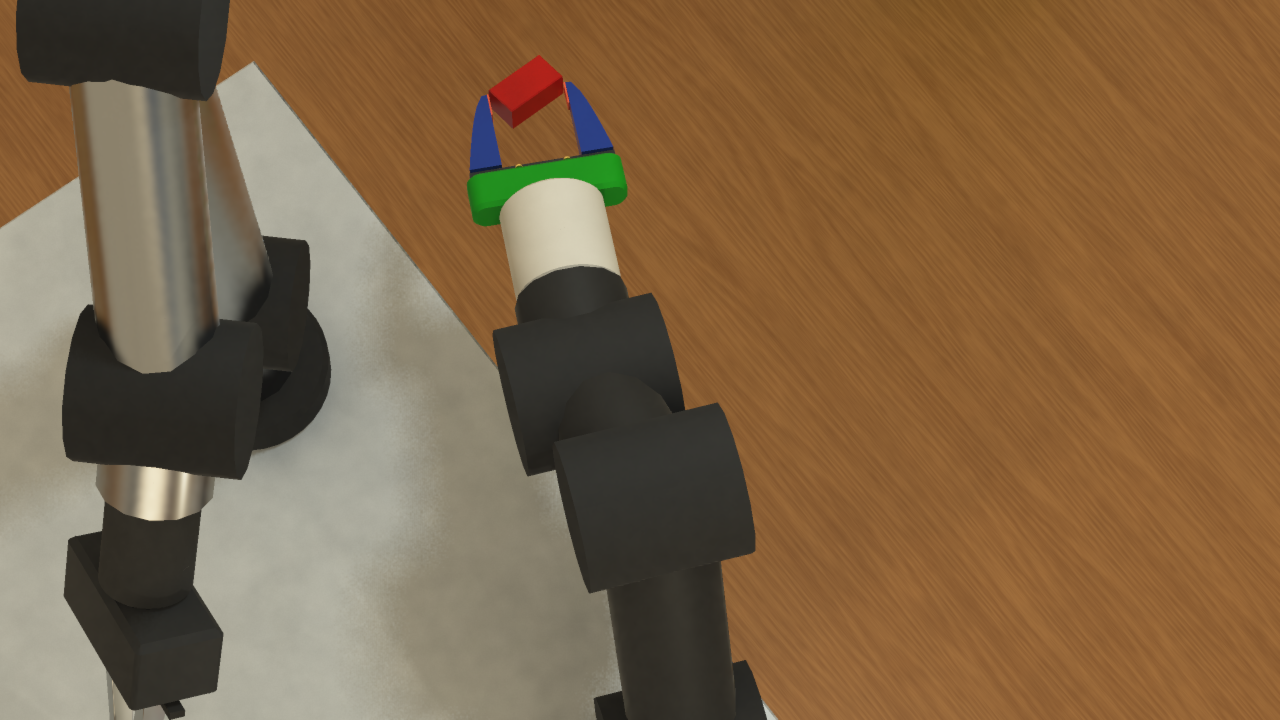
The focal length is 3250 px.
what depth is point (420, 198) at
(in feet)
11.3

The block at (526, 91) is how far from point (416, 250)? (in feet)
3.7

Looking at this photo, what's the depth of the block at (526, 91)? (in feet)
7.5

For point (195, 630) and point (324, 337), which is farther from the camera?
point (324, 337)

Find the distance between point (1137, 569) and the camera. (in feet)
10.8

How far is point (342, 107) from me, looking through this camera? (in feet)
11.4

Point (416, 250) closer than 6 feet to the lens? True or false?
false

